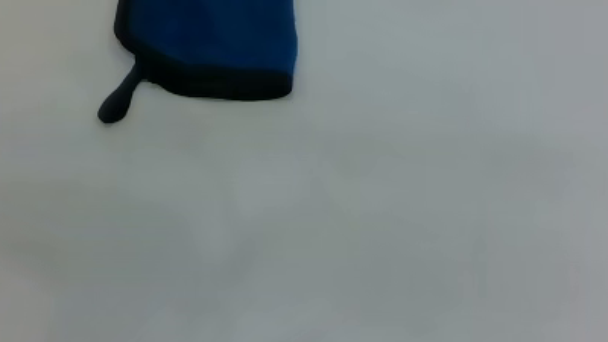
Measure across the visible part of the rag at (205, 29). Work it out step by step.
Actual size: about 11.4 cm
Opposite edges: (114, 27), (296, 32)
Size in pixels = sqrt((296 - 114)^2 + (32 - 27)^2) = 182 px
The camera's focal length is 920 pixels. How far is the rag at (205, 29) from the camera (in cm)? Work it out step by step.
Depth = focal length * actual size / size in pixels = 920 * 11.4 / 182 = 57.6 cm
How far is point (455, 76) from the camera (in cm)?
57.1
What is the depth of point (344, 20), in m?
0.592
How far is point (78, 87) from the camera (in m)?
0.565
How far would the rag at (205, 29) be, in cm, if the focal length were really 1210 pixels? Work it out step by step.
Depth = focal length * actual size / size in pixels = 1210 * 11.4 / 182 = 75.8 cm
